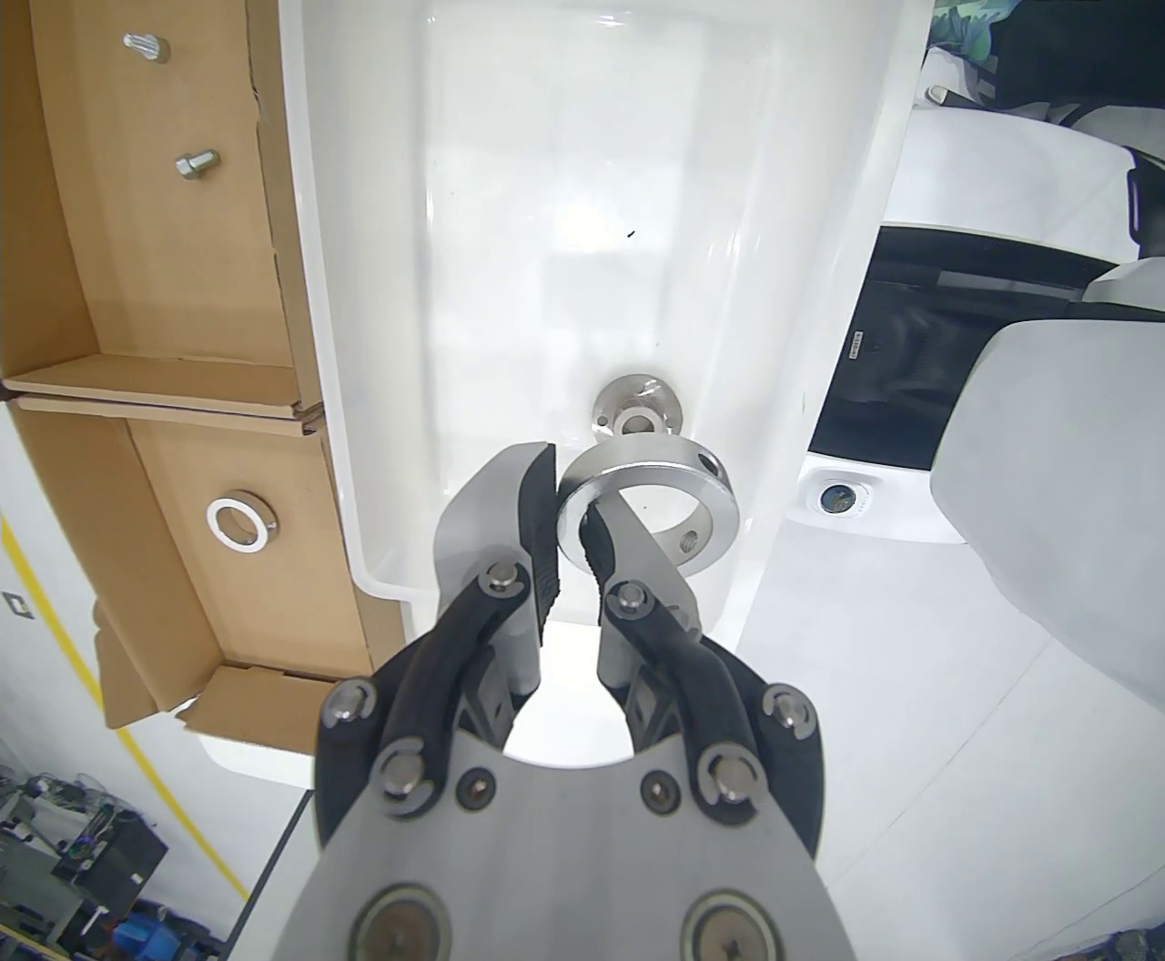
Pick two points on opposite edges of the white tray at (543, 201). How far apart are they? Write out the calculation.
Actual size ≈ 21.7 cm
Edge pixels: (313, 323), (847, 323)
Apparent size = 847 - 313 = 534 px
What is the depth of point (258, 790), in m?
1.971
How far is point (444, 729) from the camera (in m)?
0.065
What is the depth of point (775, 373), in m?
0.259
